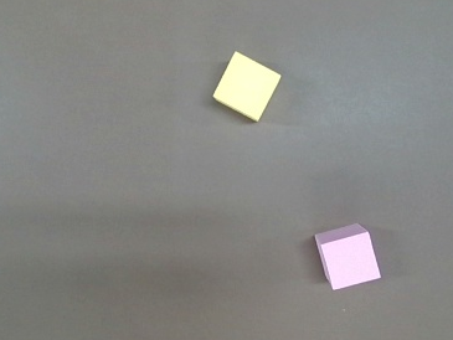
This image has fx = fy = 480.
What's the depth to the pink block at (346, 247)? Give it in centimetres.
58.2 cm

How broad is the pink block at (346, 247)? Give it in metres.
0.061 m

